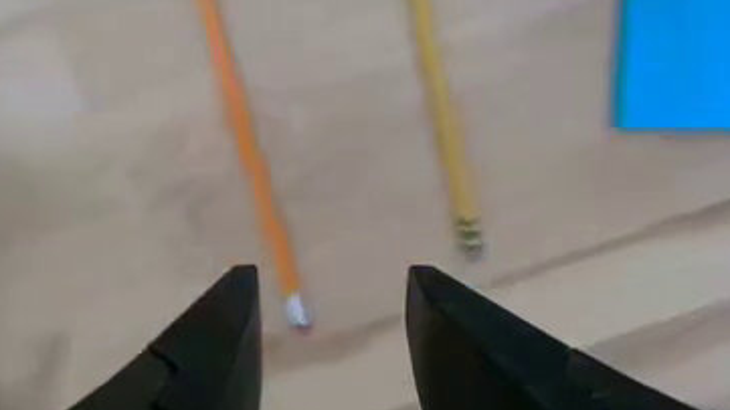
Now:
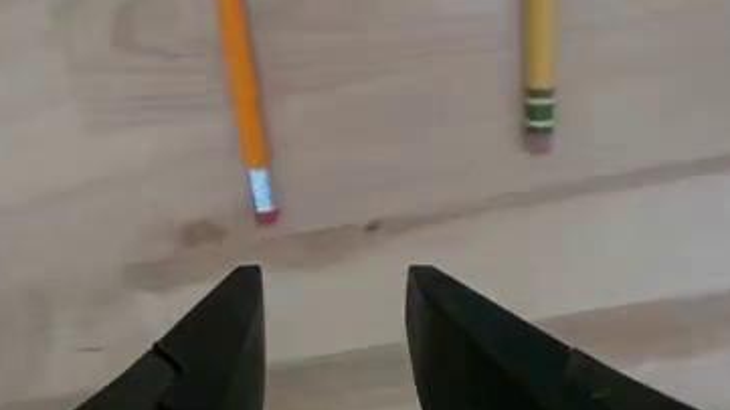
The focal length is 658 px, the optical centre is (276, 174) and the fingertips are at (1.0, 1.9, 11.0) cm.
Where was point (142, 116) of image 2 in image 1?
[212, 270]
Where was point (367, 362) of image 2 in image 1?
out of view
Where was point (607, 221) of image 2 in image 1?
[529, 299]
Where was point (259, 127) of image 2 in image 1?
[291, 268]
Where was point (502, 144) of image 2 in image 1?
[449, 258]
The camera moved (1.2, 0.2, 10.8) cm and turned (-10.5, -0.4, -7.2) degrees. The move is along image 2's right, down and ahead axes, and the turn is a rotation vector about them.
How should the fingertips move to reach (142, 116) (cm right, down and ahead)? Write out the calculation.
Same point in image 1: (212, 270)
Lens distortion: small
Without the rotation = (212, 270) rotated by (10.5, 0.4, 7.2) degrees = (213, 141)
Shift in x = 213 - 142 = 71 px
Pixels from centre = 213 - 276 = -63 px
Depth = (focal length · move right - pixels from centre · move ahead) / shift = (658 · 1.2 - (-63) · 10.8) / 71 = (789.6 - (-680.4)) / 71 = 1470 / 71 = 20.7 cm
Right of the camera = (x - centre x) · depth / focal length = (142 - 276) · 20.7 / 658 = -4.2 cm
Down from the camera = (y - centre y) · depth / focal length = (116 - 174) · 20.7 / 658 = -1.8 cm
From the fingertips = (right, down, depth) - fingertips = (-4.2, -1.8, 20.7) - (1.0, 1.9, 11.0) = (-5.2, -3.7, 9.7) cm
Between the fingers? no
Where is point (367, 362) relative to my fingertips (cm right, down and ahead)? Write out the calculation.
Same point in image 1: out of view, so can't triangulate
Depth by eye ≈ 23.0 cm
Right of the camera = (x - centre x) · depth / focal length = (367 - 276) · 23.0 / 658 = 3.2 cm
Down from the camera = (y - centre y) · depth / focal length = (362 - 174) · 23.0 / 658 = 6.6 cm
From the fingertips = (right, down, depth) - fingertips = (3.2, 6.6, 23.0) - (1.0, 1.9, 11.0) = (2.2, 4.7, 12.0) cm
Between the fingers? no
